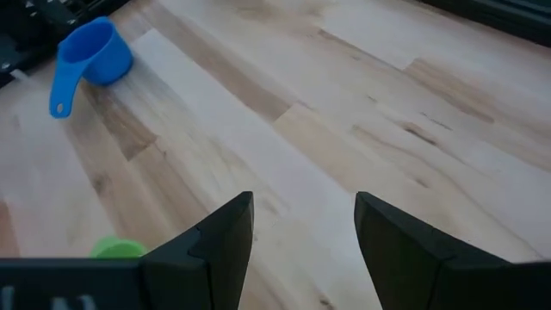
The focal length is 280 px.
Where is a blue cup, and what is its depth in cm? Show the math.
Position in the image: (95, 55)
Edge pixels: (51, 87), (119, 37)
Size in pixels = √((119 − 51)² + (87 − 37)²) = 84 px
Physical size ≈ 9.9 cm
Distance from the camera = focal length × physical size / size in pixels = 280 × 9.9 / 84 = 33.0 cm
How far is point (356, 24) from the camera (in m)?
0.326
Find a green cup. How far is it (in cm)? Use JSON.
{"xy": [112, 248], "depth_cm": 21.7}
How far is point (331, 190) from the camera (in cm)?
23.7
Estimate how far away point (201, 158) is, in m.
0.282
